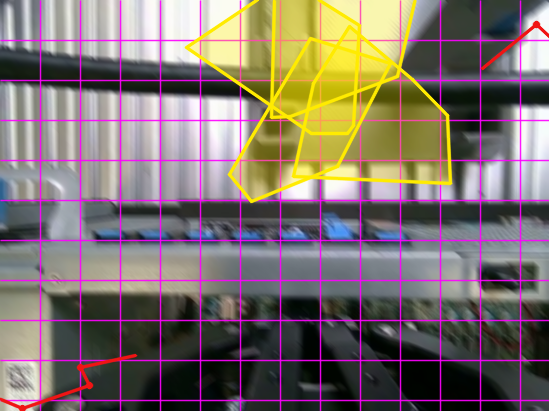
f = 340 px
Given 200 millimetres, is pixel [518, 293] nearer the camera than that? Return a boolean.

true

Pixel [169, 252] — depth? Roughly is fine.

125 millimetres

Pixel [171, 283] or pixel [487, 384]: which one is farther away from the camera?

pixel [171, 283]

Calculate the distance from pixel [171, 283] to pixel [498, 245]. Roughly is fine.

132 millimetres

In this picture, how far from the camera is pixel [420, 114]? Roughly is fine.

278 millimetres

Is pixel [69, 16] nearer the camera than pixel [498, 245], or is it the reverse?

pixel [498, 245]

